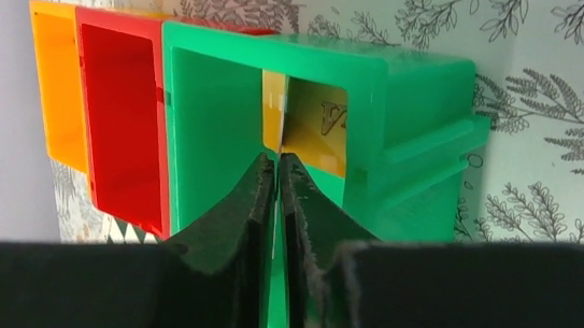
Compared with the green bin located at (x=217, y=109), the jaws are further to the right in the image.
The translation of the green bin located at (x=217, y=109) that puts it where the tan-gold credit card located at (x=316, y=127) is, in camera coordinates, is 47 mm to the right, 8 mm down and 13 mm back.
